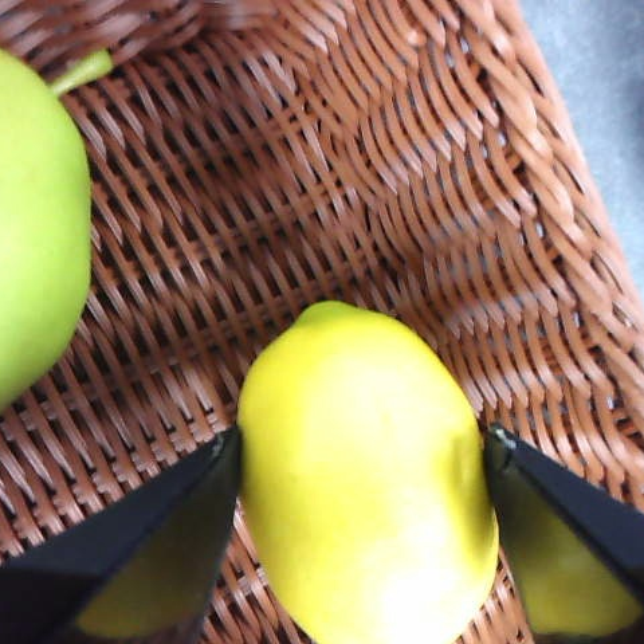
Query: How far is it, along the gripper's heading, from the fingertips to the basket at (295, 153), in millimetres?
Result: 65 millimetres
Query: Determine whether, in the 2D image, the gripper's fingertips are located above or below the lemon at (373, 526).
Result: above
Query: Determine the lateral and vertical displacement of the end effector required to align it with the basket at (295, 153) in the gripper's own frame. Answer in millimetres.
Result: left by 19 millimetres; up by 56 millimetres
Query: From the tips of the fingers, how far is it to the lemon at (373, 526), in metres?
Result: 0.03 metres
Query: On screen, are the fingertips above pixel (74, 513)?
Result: yes
